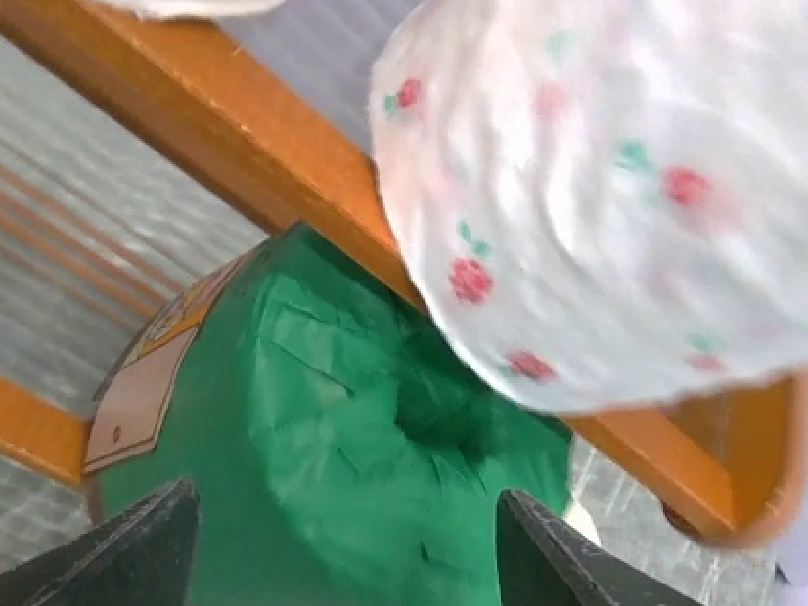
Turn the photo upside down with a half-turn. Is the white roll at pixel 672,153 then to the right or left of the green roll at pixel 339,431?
left

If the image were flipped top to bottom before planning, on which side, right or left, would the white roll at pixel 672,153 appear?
right

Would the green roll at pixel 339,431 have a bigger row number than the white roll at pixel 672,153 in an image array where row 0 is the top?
yes

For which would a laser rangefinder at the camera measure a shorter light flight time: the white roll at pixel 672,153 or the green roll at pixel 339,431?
the white roll

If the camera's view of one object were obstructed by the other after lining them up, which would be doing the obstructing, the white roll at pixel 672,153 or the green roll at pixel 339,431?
the white roll

